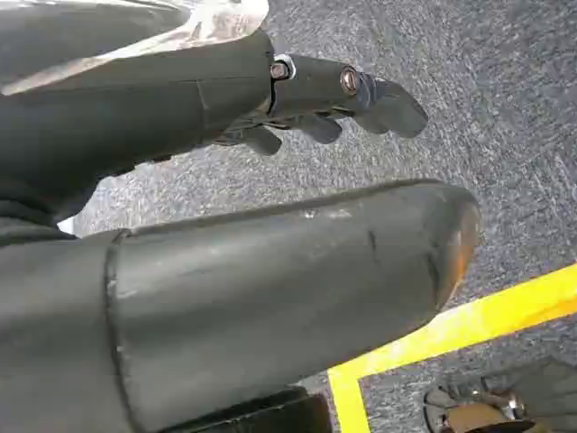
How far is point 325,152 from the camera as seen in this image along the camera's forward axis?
859 millimetres

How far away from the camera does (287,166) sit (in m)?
0.920

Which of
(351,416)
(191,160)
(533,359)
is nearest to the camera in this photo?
(533,359)

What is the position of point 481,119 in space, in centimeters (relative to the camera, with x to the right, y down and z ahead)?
(33.2, -16.6, 64.6)

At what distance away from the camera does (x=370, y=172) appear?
769 millimetres

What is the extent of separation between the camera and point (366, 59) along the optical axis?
0.855 metres

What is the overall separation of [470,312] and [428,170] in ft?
0.840

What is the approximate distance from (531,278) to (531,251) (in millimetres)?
39

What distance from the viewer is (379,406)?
24.88 inches

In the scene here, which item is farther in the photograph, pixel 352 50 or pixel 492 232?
pixel 352 50

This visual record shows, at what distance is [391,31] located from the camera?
83.0 centimetres

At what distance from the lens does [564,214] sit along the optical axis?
524 millimetres

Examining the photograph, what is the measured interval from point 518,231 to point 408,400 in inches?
12.31

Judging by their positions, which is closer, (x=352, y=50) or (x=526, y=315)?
(x=526, y=315)

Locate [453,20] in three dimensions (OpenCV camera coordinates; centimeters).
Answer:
(32.2, -38.1, 73.5)

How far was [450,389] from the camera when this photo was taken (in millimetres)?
559

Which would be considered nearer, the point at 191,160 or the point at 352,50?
the point at 352,50

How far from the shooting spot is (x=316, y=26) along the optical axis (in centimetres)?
98.6

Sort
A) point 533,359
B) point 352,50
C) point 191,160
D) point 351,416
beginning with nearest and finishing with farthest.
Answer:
point 533,359, point 351,416, point 352,50, point 191,160

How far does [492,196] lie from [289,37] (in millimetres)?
705

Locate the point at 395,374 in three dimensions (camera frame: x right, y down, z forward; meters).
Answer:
(0.176, 0.259, 0.626)

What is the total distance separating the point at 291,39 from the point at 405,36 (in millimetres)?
343

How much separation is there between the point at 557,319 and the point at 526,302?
44 mm
